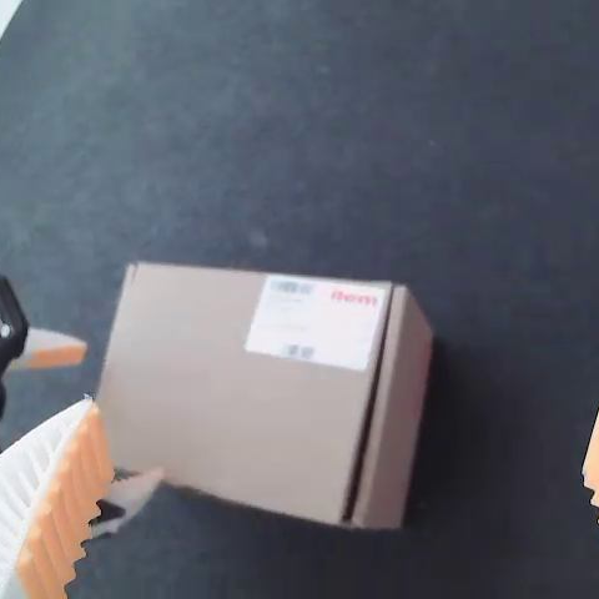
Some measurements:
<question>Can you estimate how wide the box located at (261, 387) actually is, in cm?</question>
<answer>Around 12.5 centimeters.</answer>
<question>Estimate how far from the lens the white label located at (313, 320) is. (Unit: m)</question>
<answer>Around 0.360 meters.</answer>
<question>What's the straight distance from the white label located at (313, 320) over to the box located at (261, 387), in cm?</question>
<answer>Around 4.5 centimeters.</answer>
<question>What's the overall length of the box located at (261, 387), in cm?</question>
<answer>Around 19.5 centimeters.</answer>
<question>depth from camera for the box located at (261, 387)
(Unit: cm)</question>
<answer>Around 35.8 centimeters.</answer>
